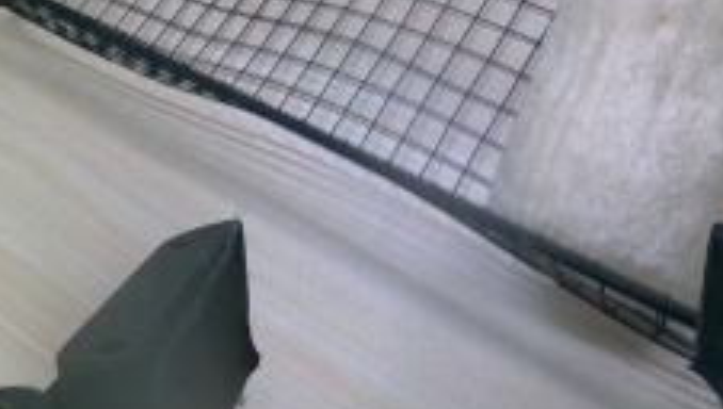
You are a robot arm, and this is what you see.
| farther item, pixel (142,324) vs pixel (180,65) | pixel (180,65) |
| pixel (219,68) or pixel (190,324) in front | pixel (190,324) |
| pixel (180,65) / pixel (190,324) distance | 0.12m |
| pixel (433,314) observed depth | 0.22m |
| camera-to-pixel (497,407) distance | 0.21m |
